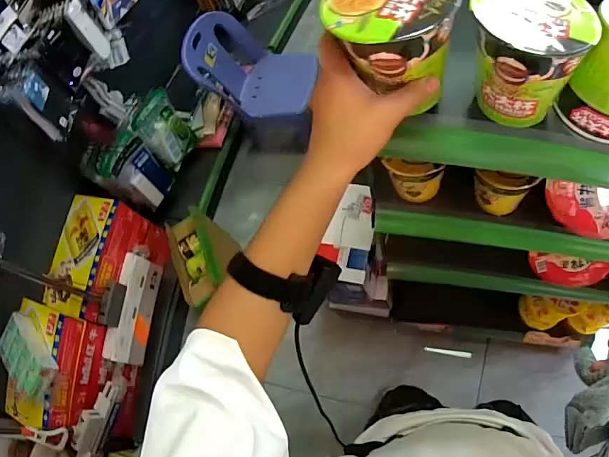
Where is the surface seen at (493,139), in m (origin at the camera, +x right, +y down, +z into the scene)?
(0.206, -0.103, 0.447)

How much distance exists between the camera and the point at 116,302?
4.290 feet

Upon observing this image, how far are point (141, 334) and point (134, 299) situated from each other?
0.400ft

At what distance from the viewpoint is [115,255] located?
1368mm

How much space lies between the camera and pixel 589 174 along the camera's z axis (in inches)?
17.19

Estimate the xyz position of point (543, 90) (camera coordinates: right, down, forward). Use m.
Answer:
(0.212, -0.135, 0.347)

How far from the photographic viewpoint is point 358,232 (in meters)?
1.082

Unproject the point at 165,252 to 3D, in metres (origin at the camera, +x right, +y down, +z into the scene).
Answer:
(-0.528, 0.078, 1.573)

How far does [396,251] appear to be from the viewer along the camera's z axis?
0.935 m

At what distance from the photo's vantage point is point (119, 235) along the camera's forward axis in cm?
136.7

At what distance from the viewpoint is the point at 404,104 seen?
369 mm

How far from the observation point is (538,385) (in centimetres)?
119.6

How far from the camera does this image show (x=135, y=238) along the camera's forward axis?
4.778ft
